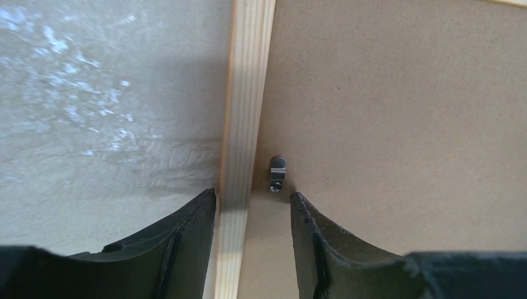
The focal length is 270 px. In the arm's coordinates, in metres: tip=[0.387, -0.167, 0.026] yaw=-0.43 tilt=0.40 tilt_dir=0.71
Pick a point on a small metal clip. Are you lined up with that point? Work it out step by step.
Small metal clip: at (279, 160)
Where the gripper would land: (252, 193)
Offset right in the picture ~ 0.015 m
Offset up in the picture ~ 0.020 m
Picture right, in the arm's axes = (cos(yaw), sin(yaw)) = (cos(-0.43), sin(-0.43)) = (0.909, -0.417)
Picture up, in the arm's axes = (-sin(yaw), cos(yaw)) = (0.417, 0.909)
Move = offset right * picture right + offset up * picture up = 0.015 * (0.909, -0.417) + 0.020 * (0.417, 0.909) = (0.022, 0.012) m
New position = tip + move = (0.387, -0.167) + (0.022, 0.012) = (0.409, -0.155) m
Length of the move = sqrt(0.022**2 + 0.012**2) = 0.025 m
Lined up (within 0.02 m)? 0.025 >= 0.02, so no
